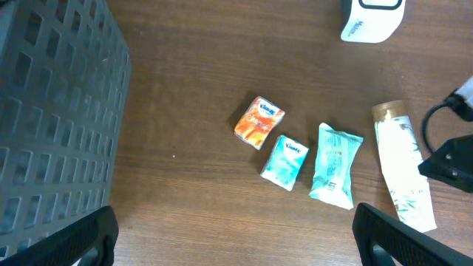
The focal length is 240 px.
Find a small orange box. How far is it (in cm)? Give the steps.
Location: (261, 117)
Edge pixels: (245, 141), (272, 103)
Size in the image = √((272 − 245)² + (141 − 103)²) = 47 px
Physical size ≈ 7.8 cm
Distance = focal length × physical size / size in the image = 240 × 7.8 / 47 = 39.8 cm
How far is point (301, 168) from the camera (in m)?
0.407
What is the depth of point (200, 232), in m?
0.383
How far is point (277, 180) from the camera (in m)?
0.374
